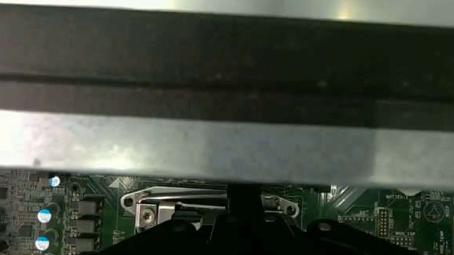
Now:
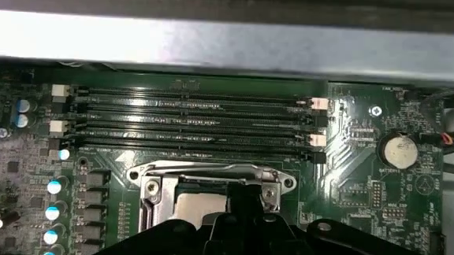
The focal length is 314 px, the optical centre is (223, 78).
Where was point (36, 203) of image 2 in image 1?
[26, 232]
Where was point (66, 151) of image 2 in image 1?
[57, 178]
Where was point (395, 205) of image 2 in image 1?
[403, 234]
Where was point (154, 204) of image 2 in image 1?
hidden
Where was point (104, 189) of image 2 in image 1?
[97, 216]
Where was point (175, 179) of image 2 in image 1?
[171, 207]
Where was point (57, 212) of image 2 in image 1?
[47, 242]
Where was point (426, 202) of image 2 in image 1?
[435, 230]
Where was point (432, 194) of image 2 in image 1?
[442, 221]
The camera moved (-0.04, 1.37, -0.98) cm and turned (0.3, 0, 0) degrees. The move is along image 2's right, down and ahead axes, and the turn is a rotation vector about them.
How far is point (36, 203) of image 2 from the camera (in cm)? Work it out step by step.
Match in image 1: (26, 232)
Lens distortion: small
Corrected for the turn = (26, 232) rotated by (-0.3, 0, 0) degrees = (25, 234)
Disparity in y = 234 - 203 = 31 px
Pixels from centre = 234 - 78 = 156 px
Depth = (focal length · move down - pixels from centre · move ahead) / disparity = (314 · 1.37 - 156 · (-0.98)) / 31 = (430.18 - (-152.88)) / 31 = 583.06 / 31 = 18.8 cm
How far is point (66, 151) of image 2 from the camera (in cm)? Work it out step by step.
Match in image 1: (57, 178)
Lens distortion: small
Corrected for the turn = (57, 178) rotated by (-0.3, 0, 0) degrees = (57, 180)
Disparity in y = 180 - 151 = 29 px
Pixels from centre = 180 - 78 = 102 px
Depth = (focal length · move down - pixels from centre · move ahead) / disparity = (314 · 1.37 - 102 · (-0.98)) / 29 = (430.18 - (-99.96)) / 29 = 530.14 / 29 = 18.3 cm
